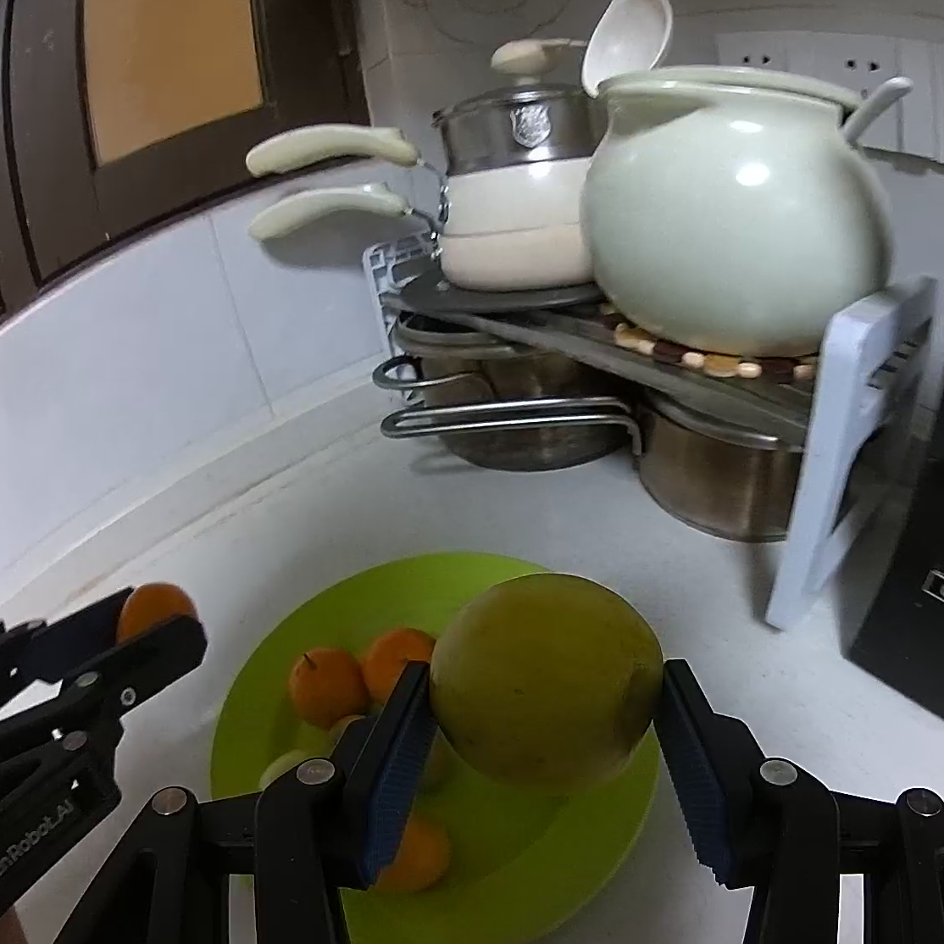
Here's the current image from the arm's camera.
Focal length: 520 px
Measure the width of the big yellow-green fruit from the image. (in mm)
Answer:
47 millimeters.
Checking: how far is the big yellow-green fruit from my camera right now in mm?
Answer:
91 millimeters.
